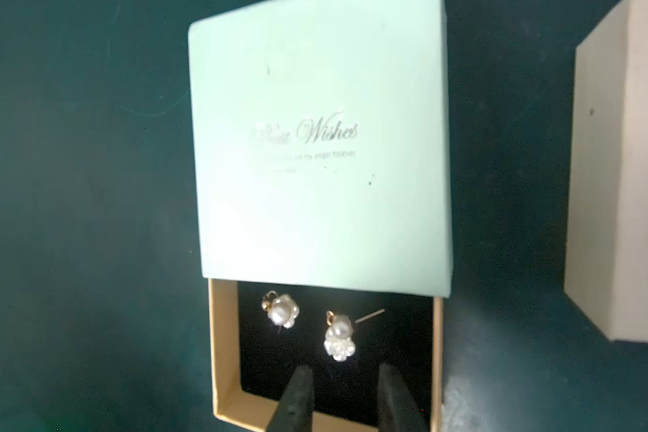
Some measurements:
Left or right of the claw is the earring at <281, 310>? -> The earring at <281, 310> lies to the gripper's left.
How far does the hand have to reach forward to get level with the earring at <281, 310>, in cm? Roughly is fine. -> For the fingertips to be even with the earring at <281, 310>, the arm must advance 3 cm.
